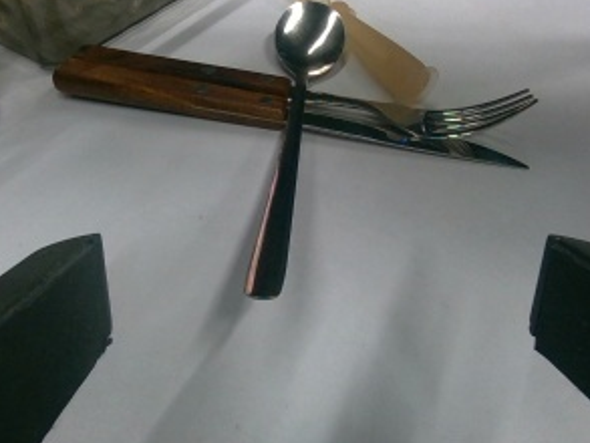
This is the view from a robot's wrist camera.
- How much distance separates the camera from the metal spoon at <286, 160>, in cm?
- The camera is 16.5 cm from the metal spoon at <286, 160>.
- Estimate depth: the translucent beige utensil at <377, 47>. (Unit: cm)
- Estimated at 21.4 cm.
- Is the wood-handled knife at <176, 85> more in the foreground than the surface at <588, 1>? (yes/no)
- yes
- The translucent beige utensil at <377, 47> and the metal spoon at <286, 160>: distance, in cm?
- My estimate is 9.1 cm.
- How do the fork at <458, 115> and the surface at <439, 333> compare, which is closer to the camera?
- Pretty sure it's the surface at <439, 333>.
